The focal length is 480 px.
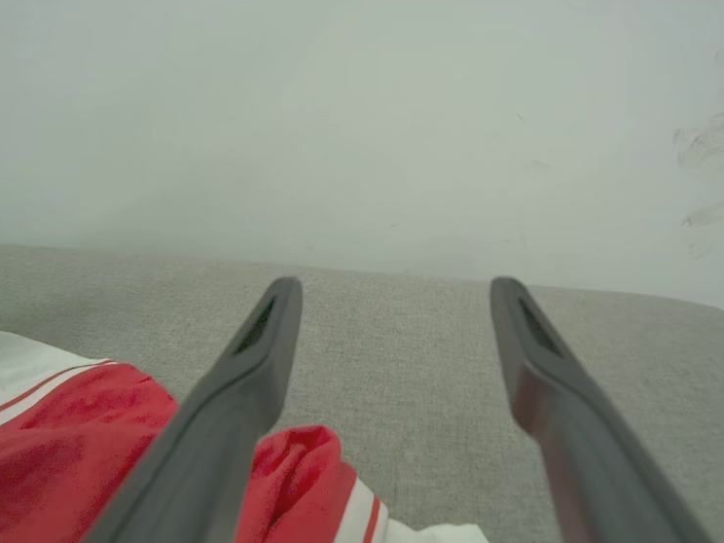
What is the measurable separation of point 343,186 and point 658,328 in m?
0.374

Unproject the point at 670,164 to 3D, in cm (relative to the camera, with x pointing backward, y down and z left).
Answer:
(-52.7, -12.5, -36.1)

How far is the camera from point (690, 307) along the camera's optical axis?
16.62 inches

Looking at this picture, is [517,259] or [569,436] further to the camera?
[517,259]

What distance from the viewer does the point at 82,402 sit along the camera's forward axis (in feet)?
0.852

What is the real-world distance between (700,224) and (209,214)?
617 millimetres

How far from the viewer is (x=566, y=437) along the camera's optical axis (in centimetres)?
7.0

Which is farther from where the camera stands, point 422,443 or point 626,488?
point 422,443

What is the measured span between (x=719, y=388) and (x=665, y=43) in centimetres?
37.1

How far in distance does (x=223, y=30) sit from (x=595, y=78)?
412mm

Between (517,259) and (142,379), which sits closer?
(142,379)

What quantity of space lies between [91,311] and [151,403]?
0.441 feet

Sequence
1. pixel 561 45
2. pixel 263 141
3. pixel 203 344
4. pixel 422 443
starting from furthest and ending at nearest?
pixel 263 141, pixel 561 45, pixel 203 344, pixel 422 443

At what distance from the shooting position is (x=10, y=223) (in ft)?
2.198

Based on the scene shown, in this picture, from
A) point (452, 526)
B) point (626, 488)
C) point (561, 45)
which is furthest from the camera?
point (561, 45)

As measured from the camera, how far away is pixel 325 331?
343 mm

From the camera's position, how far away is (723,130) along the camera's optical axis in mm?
503

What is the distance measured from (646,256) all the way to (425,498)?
50.2 centimetres

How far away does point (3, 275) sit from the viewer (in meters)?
0.411

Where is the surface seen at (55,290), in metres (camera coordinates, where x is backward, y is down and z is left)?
(-0.389, 0.015, 0.244)

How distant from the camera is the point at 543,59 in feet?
1.629

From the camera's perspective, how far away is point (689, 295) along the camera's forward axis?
0.596 m

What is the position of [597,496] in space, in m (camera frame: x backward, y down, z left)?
(-0.062, 0.030, -0.032)
